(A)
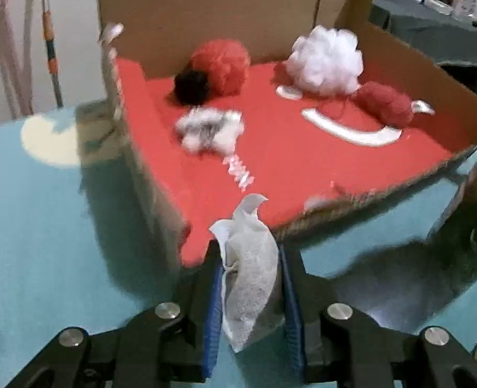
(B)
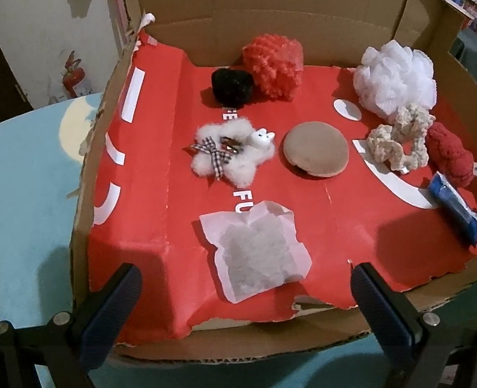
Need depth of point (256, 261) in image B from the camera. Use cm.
14.4 centimetres
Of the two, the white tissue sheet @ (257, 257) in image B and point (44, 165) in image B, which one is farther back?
point (44, 165) in image B
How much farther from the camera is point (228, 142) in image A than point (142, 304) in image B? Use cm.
14.9 centimetres
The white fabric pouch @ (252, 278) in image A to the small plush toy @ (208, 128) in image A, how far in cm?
18.9 centimetres
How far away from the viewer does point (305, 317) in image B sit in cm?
13.3 centimetres
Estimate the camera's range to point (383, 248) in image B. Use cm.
15.7 centimetres
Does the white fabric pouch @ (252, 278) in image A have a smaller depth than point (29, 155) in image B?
yes
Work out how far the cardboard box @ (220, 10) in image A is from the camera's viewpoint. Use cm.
32.6 centimetres
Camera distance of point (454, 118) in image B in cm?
21.3 centimetres
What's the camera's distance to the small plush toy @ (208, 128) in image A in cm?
27.5 centimetres
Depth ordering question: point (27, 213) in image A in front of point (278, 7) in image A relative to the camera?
yes
